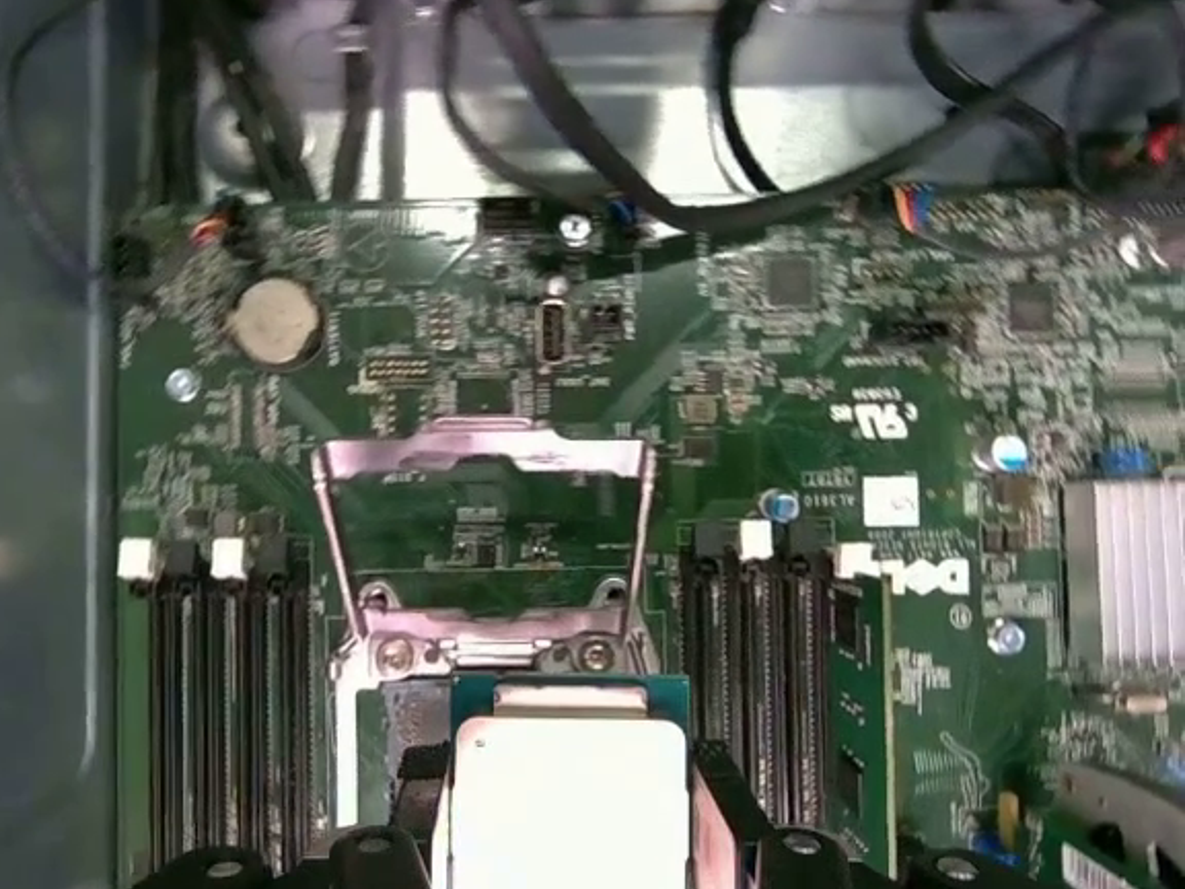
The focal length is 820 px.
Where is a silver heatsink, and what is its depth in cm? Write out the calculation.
Pixel: (1126, 573)
Edges: (1122, 481), (1127, 664)
Size in pixels = sqrt((1127 - 1122)^2 + (664 - 481)^2) = 183 px
Actual size: about 4.1 cm
Distance = focal length * actual size / size in pixels = 820 * 4.1 / 183 = 18.4 cm
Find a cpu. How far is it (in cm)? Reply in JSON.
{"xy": [568, 809], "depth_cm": 14.6}
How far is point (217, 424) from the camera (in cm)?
19.5
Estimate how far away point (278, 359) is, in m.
0.19
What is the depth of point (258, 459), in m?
0.20
